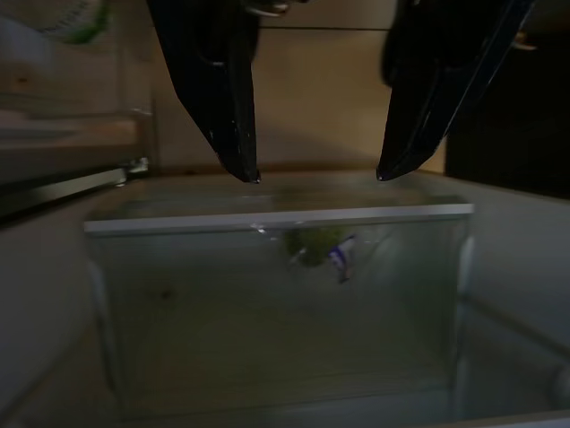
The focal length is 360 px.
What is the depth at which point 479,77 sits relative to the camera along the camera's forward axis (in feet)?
0.223

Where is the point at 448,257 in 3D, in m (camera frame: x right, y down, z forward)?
(0.224, 0.060, 0.481)

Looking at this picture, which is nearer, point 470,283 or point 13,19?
point 13,19

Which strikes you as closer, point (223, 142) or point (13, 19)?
point (223, 142)

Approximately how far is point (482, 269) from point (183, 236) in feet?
1.207

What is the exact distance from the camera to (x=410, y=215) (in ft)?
1.430

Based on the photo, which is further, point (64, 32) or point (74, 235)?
point (74, 235)

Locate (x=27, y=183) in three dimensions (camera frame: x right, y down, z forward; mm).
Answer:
(-220, -26, 300)

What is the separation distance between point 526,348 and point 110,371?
1.561 feet

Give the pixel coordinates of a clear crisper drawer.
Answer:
(275, 294)

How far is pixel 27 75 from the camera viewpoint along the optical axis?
31.1 centimetres

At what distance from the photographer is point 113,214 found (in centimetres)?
43.6

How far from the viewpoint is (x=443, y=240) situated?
48.9 centimetres

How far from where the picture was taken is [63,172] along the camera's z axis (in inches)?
14.09

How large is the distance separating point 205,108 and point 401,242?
20.71 inches

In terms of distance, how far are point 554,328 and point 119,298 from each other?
1.615ft

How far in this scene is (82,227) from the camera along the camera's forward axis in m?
0.400

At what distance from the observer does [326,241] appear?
591 mm
